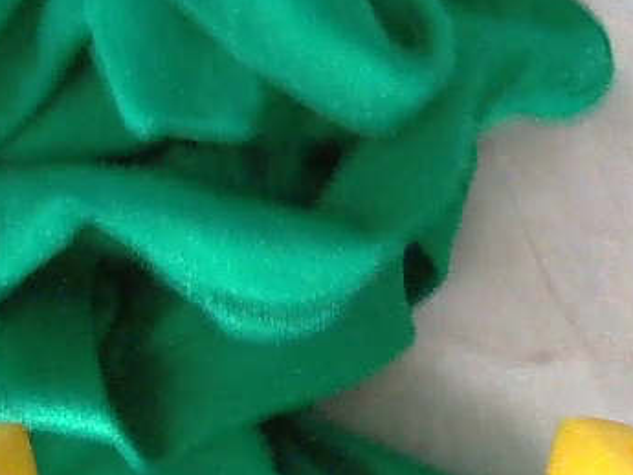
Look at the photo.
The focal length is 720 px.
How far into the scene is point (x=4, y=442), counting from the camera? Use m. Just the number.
0.086
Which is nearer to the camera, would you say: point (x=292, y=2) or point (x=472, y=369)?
point (x=292, y=2)
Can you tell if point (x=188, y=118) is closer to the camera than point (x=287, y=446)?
yep
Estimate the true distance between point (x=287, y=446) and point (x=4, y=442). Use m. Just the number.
0.085
